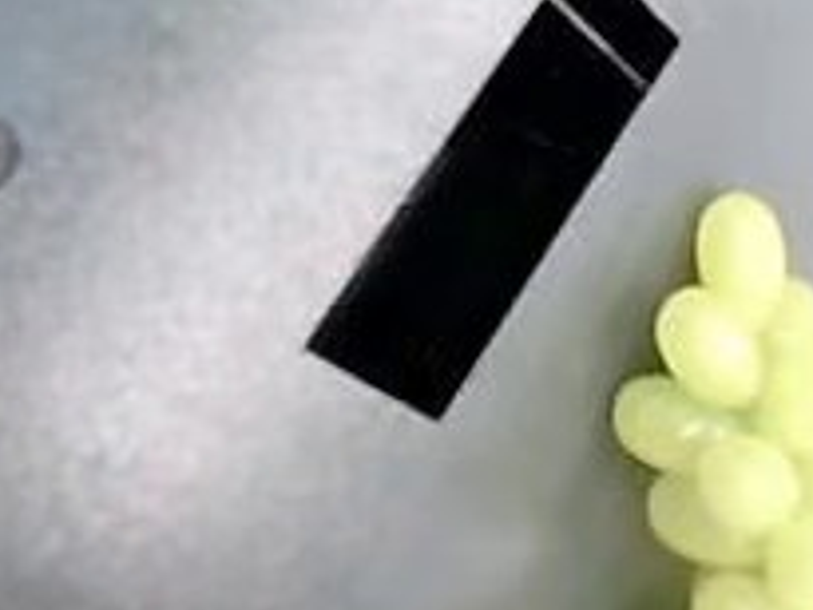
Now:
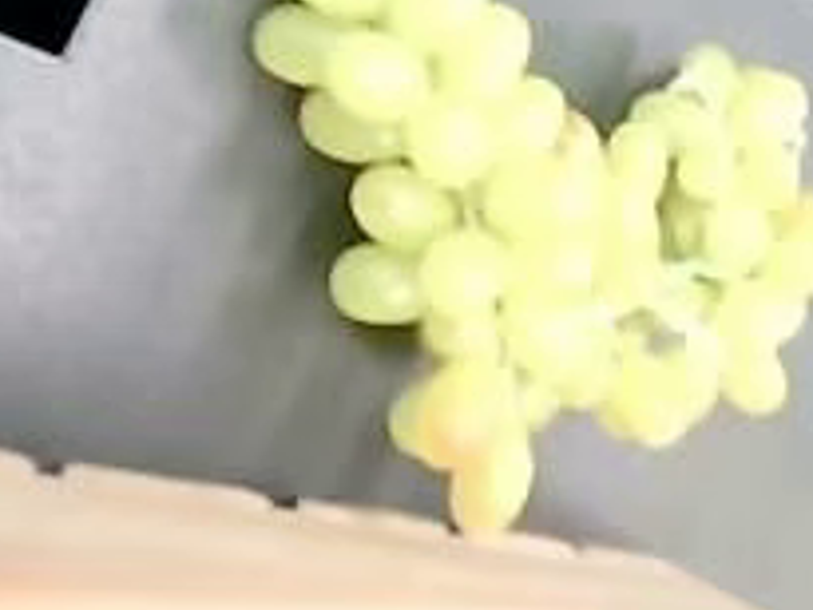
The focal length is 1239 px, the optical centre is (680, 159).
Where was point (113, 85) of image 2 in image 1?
[478, 455]
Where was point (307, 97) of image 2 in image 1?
[659, 480]
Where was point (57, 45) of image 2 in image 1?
[437, 410]
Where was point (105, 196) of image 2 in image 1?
[447, 574]
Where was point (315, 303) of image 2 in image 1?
out of view
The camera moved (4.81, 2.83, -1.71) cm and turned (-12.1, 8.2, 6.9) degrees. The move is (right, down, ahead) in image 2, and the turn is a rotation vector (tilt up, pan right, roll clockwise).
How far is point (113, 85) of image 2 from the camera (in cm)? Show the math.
Match in image 1: (478, 455)
Lens distortion: small
Without the rotation = (478, 455) rotated by (12.1, -8.2, -6.9) degrees = (321, 226)
Shift in x = 321 - 113 = 208 px
Pixels from centre = 321 - 680 = -359 px
Depth = (focal length · move right - pixels from centre · move ahead) / shift = (1239 · 4.81 - (-359) · (-1.71)) / 208 = (5959.59 - 613.89) / 208 = 5345.7 / 208 = 25.7 cm
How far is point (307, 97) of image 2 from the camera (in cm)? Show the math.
Match in image 1: (659, 480)
Lens distortion: small
Without the rotation = (659, 480) rotated by (12.1, -8.2, -6.9) degrees = (506, 224)
Shift in x = 506 - 307 = 199 px
Pixels from centre = 506 - 680 = -174 px
Depth = (focal length · move right - pixels from centre · move ahead) / shift = (1239 · 4.81 - (-174) · (-1.71)) / 199 = (5959.59 - 297.54) / 199 = 5662.05 / 199 = 28.5 cm
